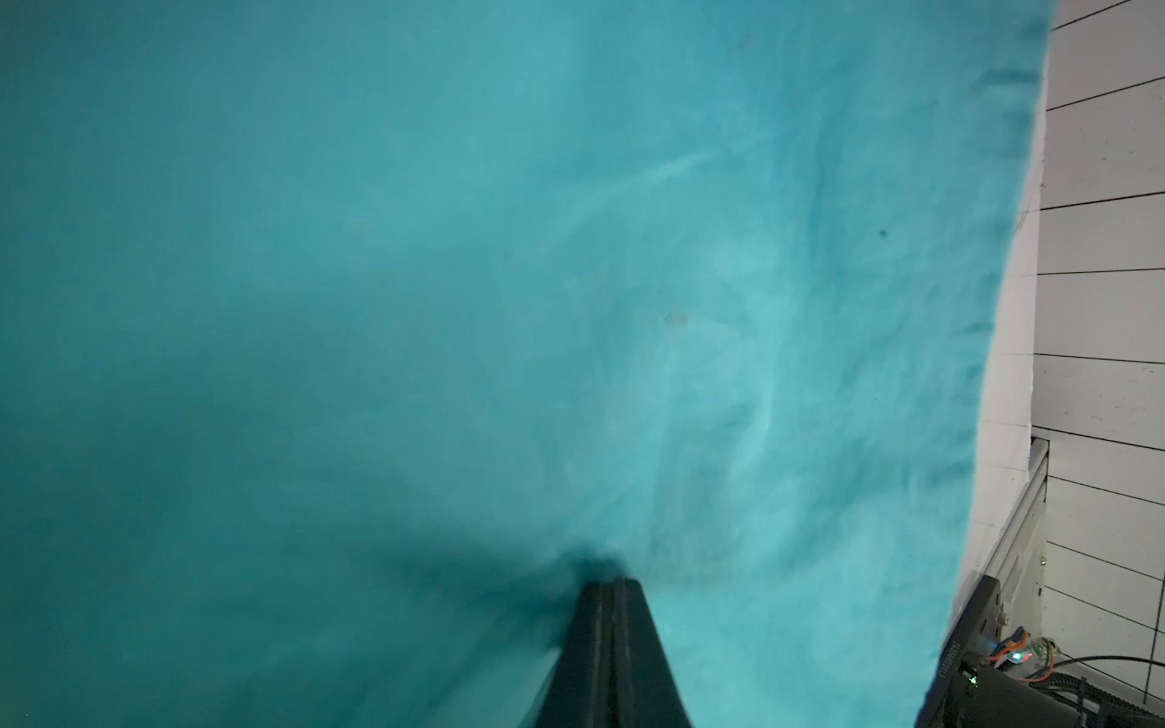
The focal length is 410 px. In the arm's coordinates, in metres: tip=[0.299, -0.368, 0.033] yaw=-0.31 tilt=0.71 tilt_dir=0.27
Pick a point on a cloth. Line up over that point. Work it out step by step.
Cloth: at (567, 285)
Going straight down, the gripper lands at: (595, 594)
Error right in the image ≈ -0.013 m
Error up in the image ≈ 0.065 m
Image right, in the arm's axes = (cos(yaw), sin(yaw)) = (cos(-0.31), sin(-0.31)) = (0.952, -0.305)
Image up, in the arm's axes = (-sin(yaw), cos(yaw)) = (0.305, 0.952)
Move = error right * image right + error up * image up = -0.013 * (0.952, -0.305) + 0.065 * (0.305, 0.952) = (0.007, 0.066) m
New position = tip + move = (0.299, -0.368) + (0.007, 0.066) = (0.306, -0.302) m
Length of the move = sqrt(0.007^2 + 0.066^2) = 0.066 m
Lined up already (within 0.02 m)? 0.066 >= 0.02, so no
